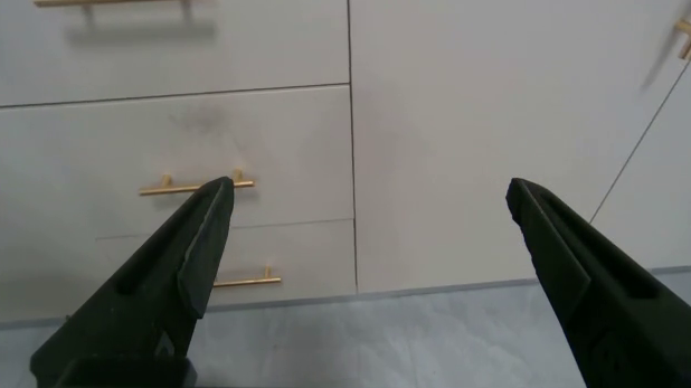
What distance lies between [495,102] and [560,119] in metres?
0.09

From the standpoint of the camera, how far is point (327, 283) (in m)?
0.67

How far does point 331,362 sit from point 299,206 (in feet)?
1.17

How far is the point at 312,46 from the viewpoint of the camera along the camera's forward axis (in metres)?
0.35

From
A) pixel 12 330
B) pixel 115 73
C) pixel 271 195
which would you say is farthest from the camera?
pixel 12 330

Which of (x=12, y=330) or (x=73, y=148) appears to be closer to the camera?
(x=73, y=148)

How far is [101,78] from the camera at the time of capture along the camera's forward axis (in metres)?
0.36

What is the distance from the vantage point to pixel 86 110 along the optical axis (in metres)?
0.38

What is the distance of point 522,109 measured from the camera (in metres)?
0.43

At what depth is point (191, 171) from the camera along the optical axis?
1.492 ft

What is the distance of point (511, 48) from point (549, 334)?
0.60 meters

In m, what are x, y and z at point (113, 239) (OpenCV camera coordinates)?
(-0.343, 0.068, 0.537)

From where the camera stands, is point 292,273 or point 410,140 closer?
point 410,140

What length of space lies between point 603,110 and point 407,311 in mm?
506

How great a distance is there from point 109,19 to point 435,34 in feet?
0.98

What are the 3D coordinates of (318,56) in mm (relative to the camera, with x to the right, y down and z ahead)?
(-27, -136, 362)

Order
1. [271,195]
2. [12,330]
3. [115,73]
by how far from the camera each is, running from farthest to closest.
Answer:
[12,330] → [271,195] → [115,73]

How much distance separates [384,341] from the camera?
71.9 cm

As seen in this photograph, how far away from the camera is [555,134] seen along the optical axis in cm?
45.9

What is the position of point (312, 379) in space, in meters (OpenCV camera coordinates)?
(-0.062, 0.347, 0.678)

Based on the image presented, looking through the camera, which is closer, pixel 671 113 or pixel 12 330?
pixel 671 113

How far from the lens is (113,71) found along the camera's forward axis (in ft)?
1.17

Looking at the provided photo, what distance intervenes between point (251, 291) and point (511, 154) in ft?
1.60
